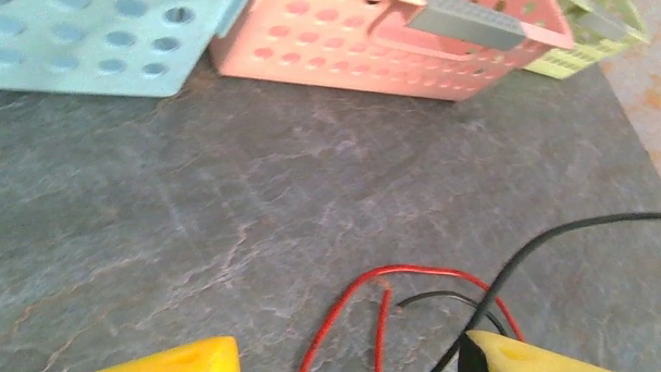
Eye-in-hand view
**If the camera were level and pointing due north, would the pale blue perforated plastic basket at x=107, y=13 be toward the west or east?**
West

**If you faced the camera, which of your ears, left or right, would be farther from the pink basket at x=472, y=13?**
Right

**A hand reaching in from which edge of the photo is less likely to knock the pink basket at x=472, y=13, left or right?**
Left

